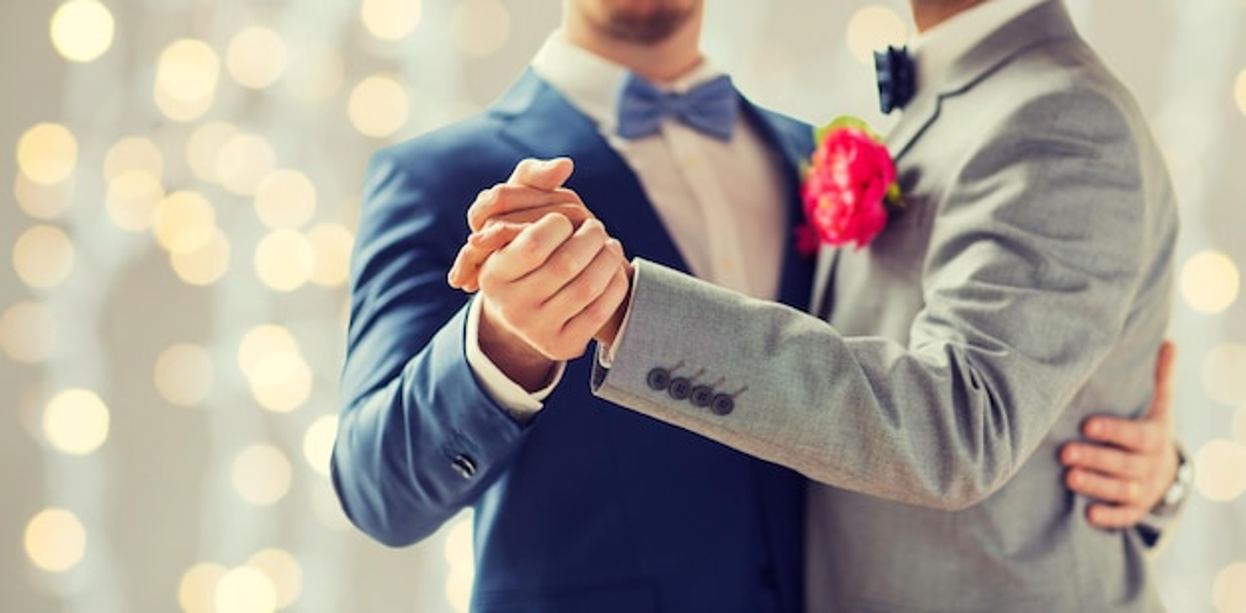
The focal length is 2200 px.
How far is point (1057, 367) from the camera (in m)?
1.71
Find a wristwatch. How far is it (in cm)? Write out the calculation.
Position in the image: (1169, 502)
Endpoints: (1147, 544), (1189, 462)
Span in pixels = sqrt((1189 - 1147)**2 + (544 - 462)**2) = 92 px
Real span ~ 8.4 cm
Depth = focal length * real span / span in pixels = 2200 * 8.4 / 92 = 200.9 cm
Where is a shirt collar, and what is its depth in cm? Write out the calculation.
Position in the image: (598, 78)
Endpoints: (532, 68), (721, 74)
Span in pixels = sqrt((721 - 532)**2 + (74 - 68)**2) = 189 px
Real span ~ 17.2 cm
Depth = focal length * real span / span in pixels = 2200 * 17.2 / 189 = 200.2 cm
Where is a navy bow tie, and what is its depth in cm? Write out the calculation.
Position in the image: (679, 106)
Endpoints: (620, 108), (739, 106)
Span in pixels = sqrt((739 - 620)**2 + (108 - 106)**2) = 119 px
Real span ~ 10.9 cm
Depth = focal length * real span / span in pixels = 2200 * 10.9 / 119 = 201.5 cm
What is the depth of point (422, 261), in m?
1.89
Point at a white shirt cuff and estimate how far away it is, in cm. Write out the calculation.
Position in the image: (500, 379)
Endpoints: (466, 331), (538, 410)
Span in pixels = sqrt((538 - 466)**2 + (410 - 331)**2) = 107 px
Real span ~ 8.4 cm
Depth = focal length * real span / span in pixels = 2200 * 8.4 / 107 = 172.7 cm
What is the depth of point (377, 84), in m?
2.50
